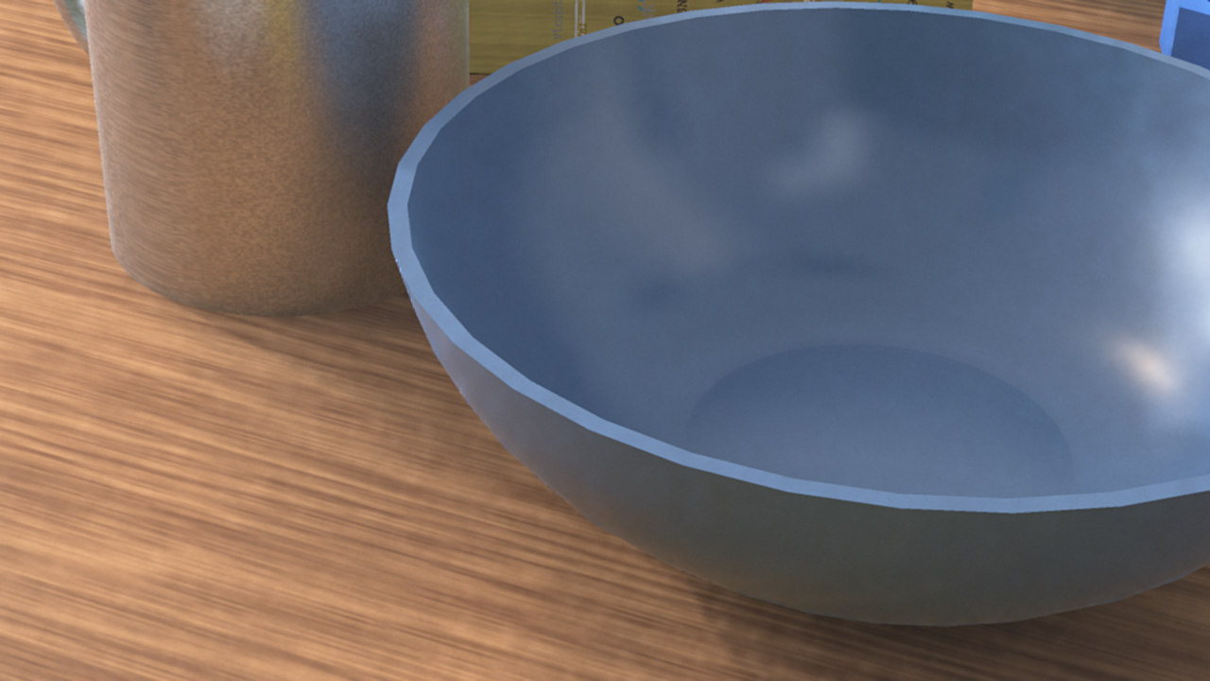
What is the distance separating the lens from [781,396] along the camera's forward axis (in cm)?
36.4

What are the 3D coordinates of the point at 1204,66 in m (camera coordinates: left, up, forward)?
(-0.136, 0.062, 0.482)

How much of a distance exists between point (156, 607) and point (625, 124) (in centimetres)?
12.5

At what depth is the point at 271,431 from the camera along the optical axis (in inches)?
14.10

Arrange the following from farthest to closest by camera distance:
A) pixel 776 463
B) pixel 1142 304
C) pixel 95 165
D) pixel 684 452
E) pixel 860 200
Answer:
pixel 95 165
pixel 860 200
pixel 1142 304
pixel 776 463
pixel 684 452

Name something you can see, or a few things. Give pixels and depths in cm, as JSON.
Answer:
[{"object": "bowl", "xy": [838, 300], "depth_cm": 38.8}]

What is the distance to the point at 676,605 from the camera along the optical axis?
0.32 m

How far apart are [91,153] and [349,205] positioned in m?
0.09

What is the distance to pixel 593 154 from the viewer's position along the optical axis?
37.9 centimetres

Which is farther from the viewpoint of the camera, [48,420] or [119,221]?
[119,221]

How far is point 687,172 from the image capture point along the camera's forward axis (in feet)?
1.28

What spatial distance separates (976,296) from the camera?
385 mm

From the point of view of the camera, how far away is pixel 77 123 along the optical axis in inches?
17.91

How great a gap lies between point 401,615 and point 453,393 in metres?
0.06

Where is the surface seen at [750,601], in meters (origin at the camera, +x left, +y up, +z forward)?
(-0.022, -0.040, 0.323)

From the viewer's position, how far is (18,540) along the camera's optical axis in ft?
1.09

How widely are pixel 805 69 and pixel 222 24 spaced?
10.8 centimetres

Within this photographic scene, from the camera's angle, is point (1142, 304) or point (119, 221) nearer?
point (1142, 304)
